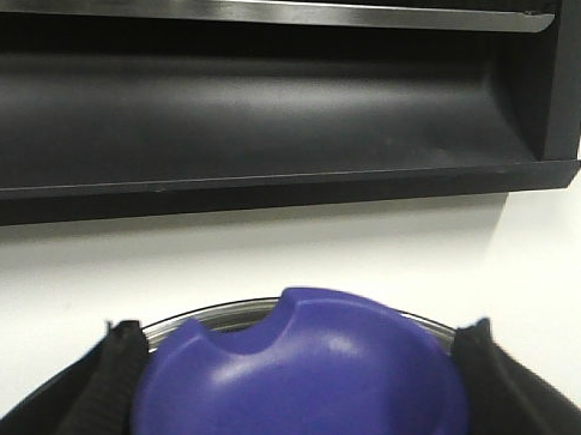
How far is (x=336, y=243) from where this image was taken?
1.597 ft

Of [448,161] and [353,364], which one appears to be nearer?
[353,364]

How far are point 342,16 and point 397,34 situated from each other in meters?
0.075

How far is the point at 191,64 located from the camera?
15.81 inches

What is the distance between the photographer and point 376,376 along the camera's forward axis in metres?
0.099

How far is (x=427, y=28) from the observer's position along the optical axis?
0.413 metres

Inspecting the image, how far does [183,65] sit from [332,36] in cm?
11.2

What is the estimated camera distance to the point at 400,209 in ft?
1.641

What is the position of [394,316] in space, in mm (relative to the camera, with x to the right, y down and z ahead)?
(18, 18, 104)

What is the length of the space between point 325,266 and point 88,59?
23.8cm

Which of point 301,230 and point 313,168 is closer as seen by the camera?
point 313,168

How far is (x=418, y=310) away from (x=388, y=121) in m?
0.178

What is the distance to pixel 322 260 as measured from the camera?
486 mm

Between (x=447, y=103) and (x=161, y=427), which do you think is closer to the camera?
(x=161, y=427)

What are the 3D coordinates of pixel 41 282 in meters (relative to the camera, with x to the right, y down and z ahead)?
(-0.173, 0.045, 0.419)

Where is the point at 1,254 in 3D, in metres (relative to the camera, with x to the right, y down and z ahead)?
(-0.195, 0.025, 0.407)

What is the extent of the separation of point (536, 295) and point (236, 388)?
52.0cm

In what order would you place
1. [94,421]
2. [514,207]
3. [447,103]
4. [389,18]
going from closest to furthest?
[94,421] < [389,18] < [447,103] < [514,207]

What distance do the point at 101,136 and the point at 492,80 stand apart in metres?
0.311

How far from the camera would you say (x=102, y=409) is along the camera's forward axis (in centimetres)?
8.4

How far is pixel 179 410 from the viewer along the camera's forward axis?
0.094 metres

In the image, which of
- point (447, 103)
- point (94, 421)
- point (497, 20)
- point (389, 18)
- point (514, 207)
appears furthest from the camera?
point (514, 207)

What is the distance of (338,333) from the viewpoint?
4.04 inches
